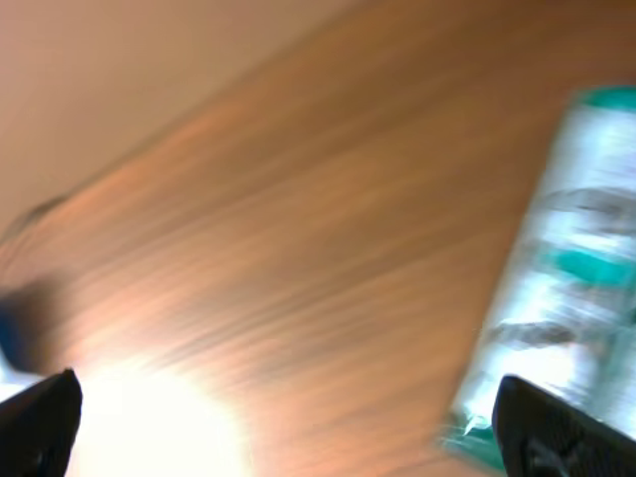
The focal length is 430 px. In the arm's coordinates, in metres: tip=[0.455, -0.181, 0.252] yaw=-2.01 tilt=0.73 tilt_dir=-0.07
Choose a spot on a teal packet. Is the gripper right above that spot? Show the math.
Teal packet: at (634, 141)
Spot straight below the gripper: (390, 357)
Gap right in the image ≈ 0.183 m
Gap up in the image ≈ 0.154 m
Image right, in the arm's axes = (cos(yaw), sin(yaw)) = (cos(-2.01), sin(-2.01)) = (-0.425, -0.905)
Image up, in the arm's axes = (-sin(yaw), cos(yaw)) = (0.905, -0.425)
Move = gap right × image right + gap up × image up = 0.183 × (-0.425, -0.905) + 0.154 × (0.905, -0.425) = (0.062, -0.231) m
New position = tip + move = (0.455, -0.181) + (0.062, -0.231) = (0.517, -0.412) m
Length of the move = √(0.062² + (-0.231)²) = 0.239 m
Lined up (within 0.02 m)? 0.239 ≥ 0.02, so no
